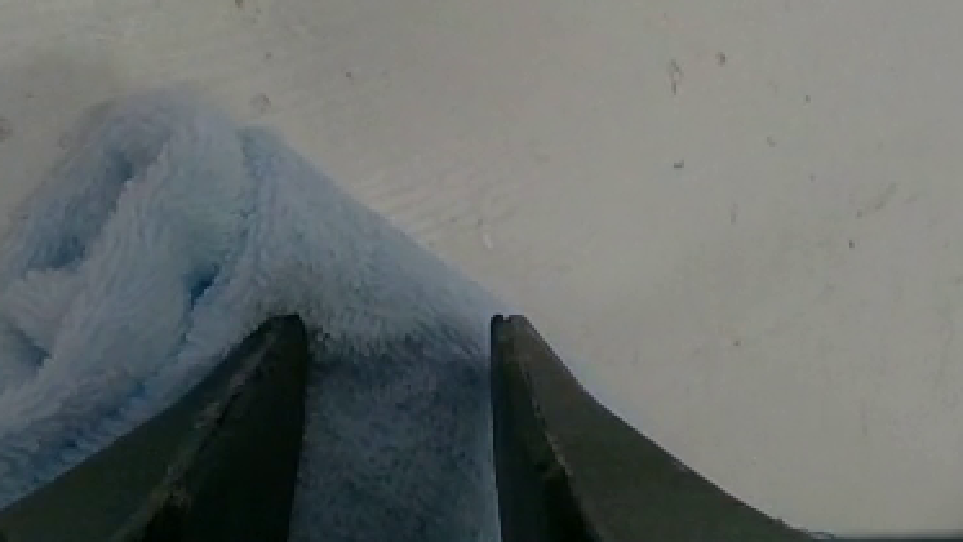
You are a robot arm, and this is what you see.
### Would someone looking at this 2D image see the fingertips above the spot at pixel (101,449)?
yes

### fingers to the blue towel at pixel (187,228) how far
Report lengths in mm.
about 34 millimeters

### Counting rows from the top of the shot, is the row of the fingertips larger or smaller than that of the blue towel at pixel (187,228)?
larger

